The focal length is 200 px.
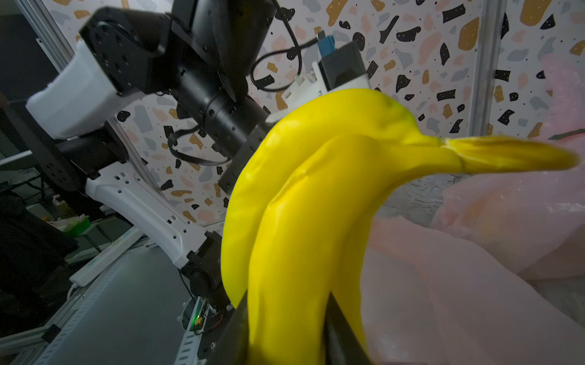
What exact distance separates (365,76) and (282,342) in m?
0.162

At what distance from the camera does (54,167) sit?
0.961 ft

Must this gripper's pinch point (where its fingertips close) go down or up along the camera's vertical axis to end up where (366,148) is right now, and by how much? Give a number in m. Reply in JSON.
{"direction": "up", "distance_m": 0.062}

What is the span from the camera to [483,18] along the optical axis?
1.655ft

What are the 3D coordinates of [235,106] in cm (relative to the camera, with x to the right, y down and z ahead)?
(-4.7, -6.3, 18.3)

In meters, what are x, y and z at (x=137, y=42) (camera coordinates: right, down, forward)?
(-0.125, -0.107, 0.170)

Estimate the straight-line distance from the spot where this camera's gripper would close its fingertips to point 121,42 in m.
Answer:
0.224

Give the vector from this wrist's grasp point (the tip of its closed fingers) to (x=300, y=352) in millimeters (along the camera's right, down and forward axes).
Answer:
(3, -5, -36)

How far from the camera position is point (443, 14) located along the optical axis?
0.508 meters

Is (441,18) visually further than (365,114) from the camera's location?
Yes

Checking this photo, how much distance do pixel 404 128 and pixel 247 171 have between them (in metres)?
0.070

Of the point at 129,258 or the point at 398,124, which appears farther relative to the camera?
the point at 129,258

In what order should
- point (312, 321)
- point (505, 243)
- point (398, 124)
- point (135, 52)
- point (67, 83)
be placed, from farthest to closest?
point (505, 243)
point (67, 83)
point (135, 52)
point (398, 124)
point (312, 321)

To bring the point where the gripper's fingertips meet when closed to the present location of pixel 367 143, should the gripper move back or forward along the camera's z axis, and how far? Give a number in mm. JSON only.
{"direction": "back", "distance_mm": 17}

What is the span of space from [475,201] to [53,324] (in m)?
0.963

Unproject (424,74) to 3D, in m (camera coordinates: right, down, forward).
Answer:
(0.377, -0.274, 0.566)

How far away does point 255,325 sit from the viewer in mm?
65

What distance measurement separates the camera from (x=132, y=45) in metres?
0.168

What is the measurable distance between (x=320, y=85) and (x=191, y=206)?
2.194 ft

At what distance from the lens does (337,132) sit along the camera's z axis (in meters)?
0.088

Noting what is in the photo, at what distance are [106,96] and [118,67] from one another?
4.9 centimetres

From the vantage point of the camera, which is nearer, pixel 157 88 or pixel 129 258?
pixel 157 88

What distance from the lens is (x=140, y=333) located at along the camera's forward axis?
43.5 cm

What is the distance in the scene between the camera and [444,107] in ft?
1.975

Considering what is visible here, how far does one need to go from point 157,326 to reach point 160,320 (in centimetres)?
1.3

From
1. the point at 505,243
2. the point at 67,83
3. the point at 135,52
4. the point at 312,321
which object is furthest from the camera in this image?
the point at 505,243

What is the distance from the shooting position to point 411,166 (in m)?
0.078
